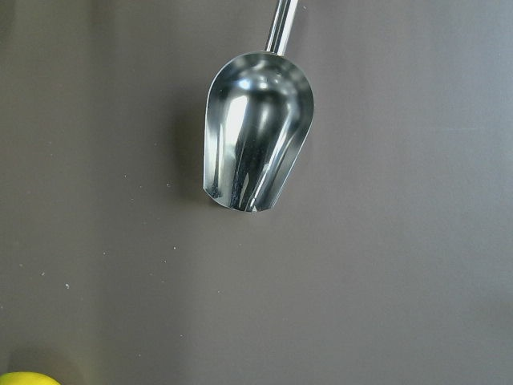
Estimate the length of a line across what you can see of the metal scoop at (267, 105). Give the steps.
Real size ≈ 9.5 cm
Edge pixels: (207, 100), (313, 109)
Apparent size = √((313 - 207)² + (109 - 100)²) = 106 px
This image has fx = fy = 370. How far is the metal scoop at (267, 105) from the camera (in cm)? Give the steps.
Distance from the camera = focal length · real size / apparent size = 370 · 9.5 / 106 = 33.2 cm
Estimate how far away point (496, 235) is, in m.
0.362
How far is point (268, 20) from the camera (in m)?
0.369
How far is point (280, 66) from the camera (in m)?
0.327
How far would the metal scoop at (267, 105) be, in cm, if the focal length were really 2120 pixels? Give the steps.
Distance from the camera = focal length · real size / apparent size = 2120 · 9.5 / 106 = 190.0 cm
